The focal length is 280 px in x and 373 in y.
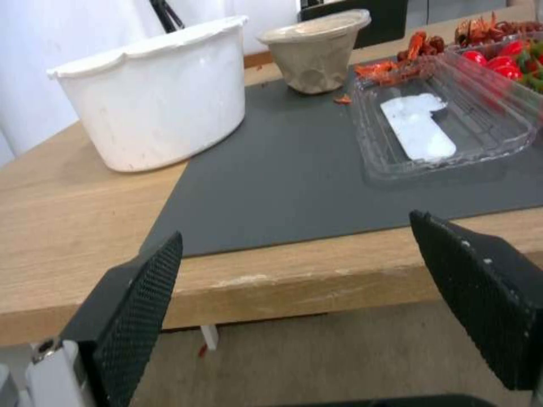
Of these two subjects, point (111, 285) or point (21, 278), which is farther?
point (21, 278)

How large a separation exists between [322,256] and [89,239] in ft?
0.628

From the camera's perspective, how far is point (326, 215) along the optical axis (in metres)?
0.187

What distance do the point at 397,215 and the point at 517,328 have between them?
0.107m

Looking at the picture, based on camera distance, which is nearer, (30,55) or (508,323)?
(508,323)

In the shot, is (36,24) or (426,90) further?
(36,24)

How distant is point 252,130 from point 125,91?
0.139 meters

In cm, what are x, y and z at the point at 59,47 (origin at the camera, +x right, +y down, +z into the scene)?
(-54.5, -30.6, 70.5)

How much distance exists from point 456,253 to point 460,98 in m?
0.211

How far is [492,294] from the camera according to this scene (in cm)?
7.7

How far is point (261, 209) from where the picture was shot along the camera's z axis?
207mm

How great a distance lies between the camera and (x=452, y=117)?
0.782 ft

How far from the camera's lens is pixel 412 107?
0.276 meters

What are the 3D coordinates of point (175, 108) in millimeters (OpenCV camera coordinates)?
(-95, -73, 275)

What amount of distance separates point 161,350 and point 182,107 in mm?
1010

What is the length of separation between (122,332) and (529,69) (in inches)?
13.54

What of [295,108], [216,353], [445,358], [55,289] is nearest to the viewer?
[55,289]

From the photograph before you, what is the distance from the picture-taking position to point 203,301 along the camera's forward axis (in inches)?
6.45

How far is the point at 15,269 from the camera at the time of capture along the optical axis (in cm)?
21.5

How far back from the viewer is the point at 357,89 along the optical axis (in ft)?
1.114

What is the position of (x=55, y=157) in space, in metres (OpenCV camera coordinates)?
(-0.322, -0.053, 0.411)

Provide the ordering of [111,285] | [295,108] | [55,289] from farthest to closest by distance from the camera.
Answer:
[295,108]
[55,289]
[111,285]

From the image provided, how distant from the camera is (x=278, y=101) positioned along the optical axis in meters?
0.404
